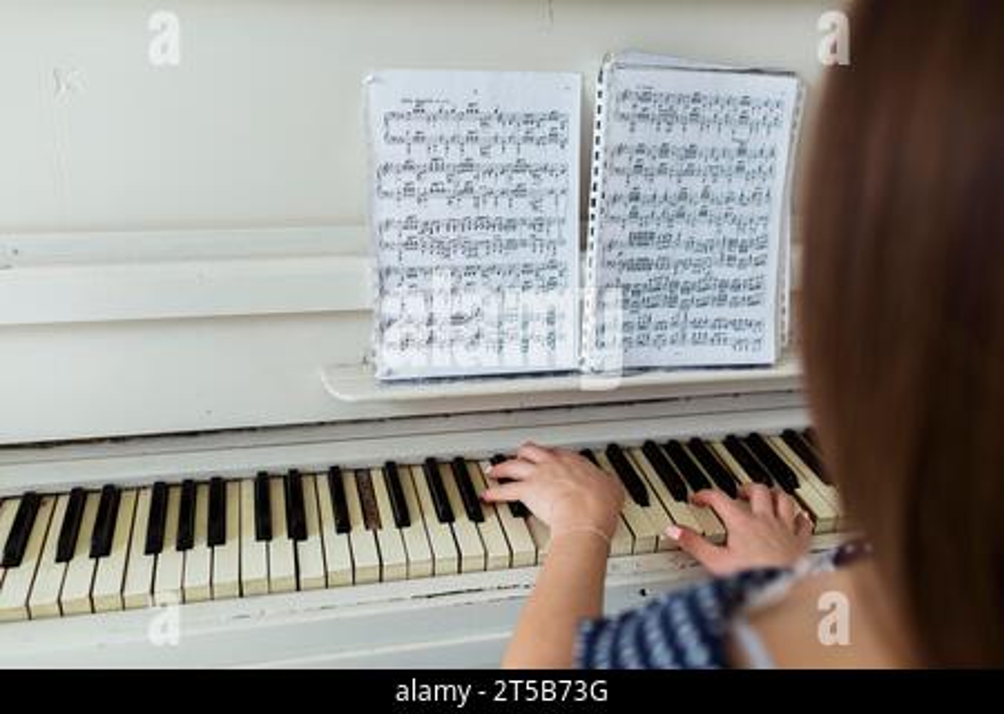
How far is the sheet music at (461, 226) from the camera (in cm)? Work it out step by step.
Edge pixels: (472, 70), (472, 377)
True size ~ 39.2 cm
Size in pixels = 377 - 70 = 307 px
Focal length ~ 960 px
Distance = focal length * true size / size in pixels = 960 * 39.2 / 307 = 122.6 cm
